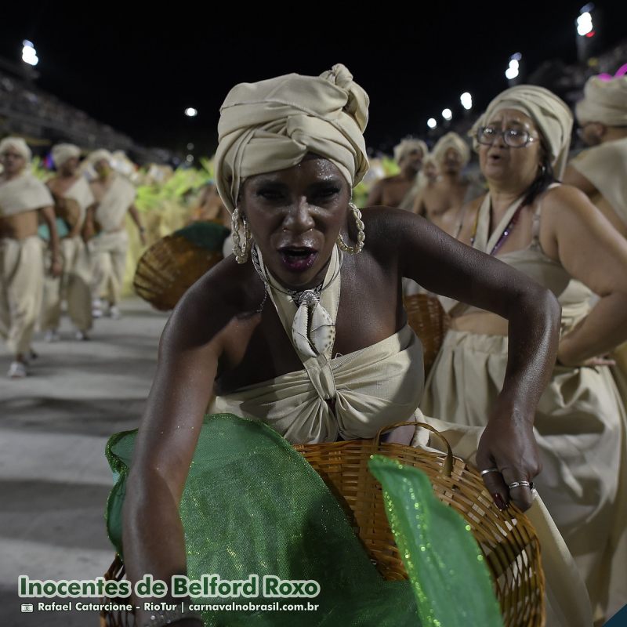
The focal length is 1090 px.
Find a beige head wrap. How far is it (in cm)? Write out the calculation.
Pixel: (290, 127)
Endpoints: (218, 149), (368, 103)
Apparent span = sqrt((368 - 218)^2 + (149 - 103)^2) = 157 px
Physical span ≈ 23.2 cm
Distance = focal length * physical span / apparent span = 1090 * 23.2 / 157 = 161.1 cm
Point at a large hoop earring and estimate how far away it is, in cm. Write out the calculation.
Pixel: (237, 237)
Endpoints: (236, 207), (243, 262)
Apparent span = sqrt((243 - 236)^2 + (262 - 207)^2) = 55 px
Physical span ≈ 8.6 cm
Distance = focal length * physical span / apparent span = 1090 * 8.6 / 55 = 170.4 cm
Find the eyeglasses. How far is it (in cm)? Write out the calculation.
Pixel: (507, 136)
Endpoints: (476, 134), (537, 139)
Apparent span = sqrt((537 - 476)^2 + (139 - 134)^2) = 61 px
Physical span ≈ 12.8 cm
Distance = focal length * physical span / apparent span = 1090 * 12.8 / 61 = 228.7 cm
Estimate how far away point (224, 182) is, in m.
1.680
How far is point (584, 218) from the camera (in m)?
2.137
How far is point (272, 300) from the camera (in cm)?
170.6
